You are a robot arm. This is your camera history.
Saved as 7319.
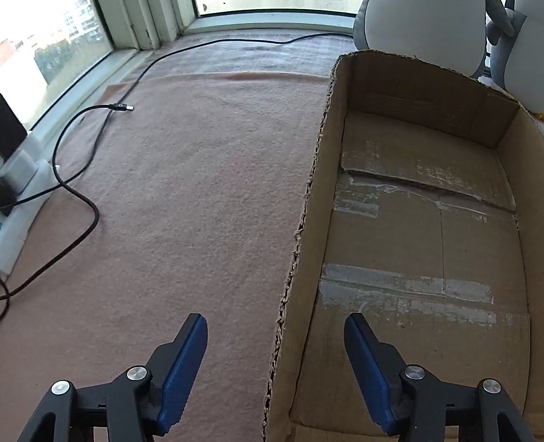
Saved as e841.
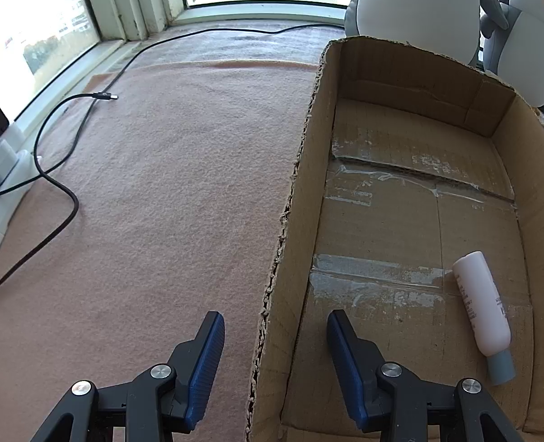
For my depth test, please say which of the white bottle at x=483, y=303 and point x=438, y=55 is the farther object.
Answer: Point x=438, y=55
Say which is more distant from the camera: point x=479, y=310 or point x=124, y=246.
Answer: Point x=124, y=246
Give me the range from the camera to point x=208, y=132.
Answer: 8.2 inches
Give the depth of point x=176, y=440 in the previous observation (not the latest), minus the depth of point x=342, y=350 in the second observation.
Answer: 0.8 inches
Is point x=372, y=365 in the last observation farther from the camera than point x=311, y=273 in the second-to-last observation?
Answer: No
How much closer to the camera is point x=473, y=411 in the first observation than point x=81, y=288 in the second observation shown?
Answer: 3.6 inches
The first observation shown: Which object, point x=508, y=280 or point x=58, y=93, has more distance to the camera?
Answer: Point x=58, y=93
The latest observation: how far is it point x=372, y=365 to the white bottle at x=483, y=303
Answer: 3.1 inches
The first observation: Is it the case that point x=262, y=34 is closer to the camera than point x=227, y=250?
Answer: No
